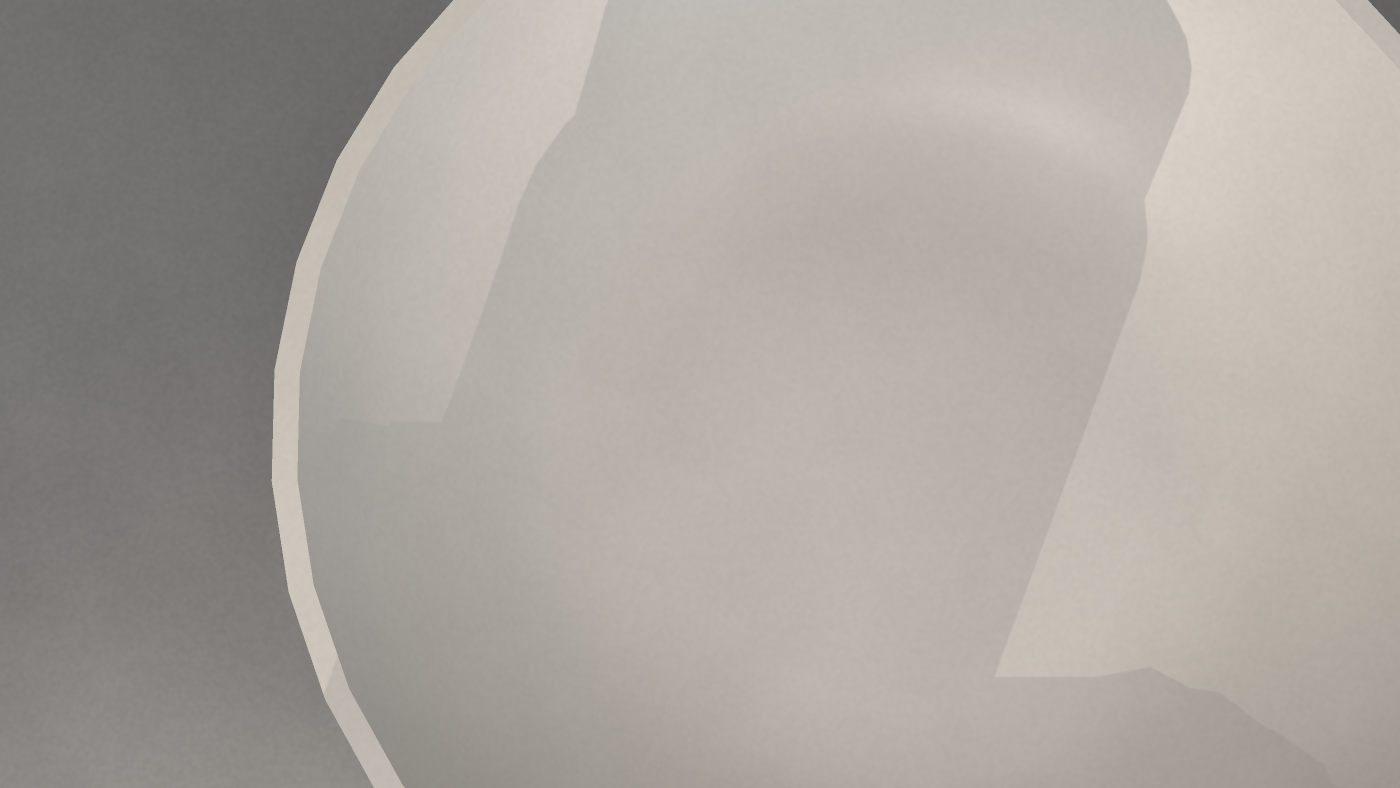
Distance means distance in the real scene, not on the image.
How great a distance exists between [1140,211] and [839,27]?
0.04 metres

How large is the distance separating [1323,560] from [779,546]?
0.07 metres

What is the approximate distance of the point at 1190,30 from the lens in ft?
1.05

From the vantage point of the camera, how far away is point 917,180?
0.33m

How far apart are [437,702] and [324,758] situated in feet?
0.09

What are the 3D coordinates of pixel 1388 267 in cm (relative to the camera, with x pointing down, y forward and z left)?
(-1.6, 31.5, -8.5)

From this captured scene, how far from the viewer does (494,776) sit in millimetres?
303

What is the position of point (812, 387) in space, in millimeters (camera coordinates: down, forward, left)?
(-1, 326, -14)

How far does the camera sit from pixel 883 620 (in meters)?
0.32

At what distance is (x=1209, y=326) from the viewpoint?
0.33 metres

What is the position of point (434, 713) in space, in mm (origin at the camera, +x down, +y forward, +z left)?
(38, 303, 31)

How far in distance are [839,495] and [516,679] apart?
0.155 ft

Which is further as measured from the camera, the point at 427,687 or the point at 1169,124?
the point at 1169,124

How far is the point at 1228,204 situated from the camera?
325 mm

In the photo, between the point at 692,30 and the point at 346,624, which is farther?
the point at 692,30

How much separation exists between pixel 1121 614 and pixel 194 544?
118mm

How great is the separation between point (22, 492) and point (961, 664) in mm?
122

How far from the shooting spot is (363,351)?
309mm

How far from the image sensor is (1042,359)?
0.33m

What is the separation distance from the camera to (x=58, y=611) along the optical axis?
32.5 cm
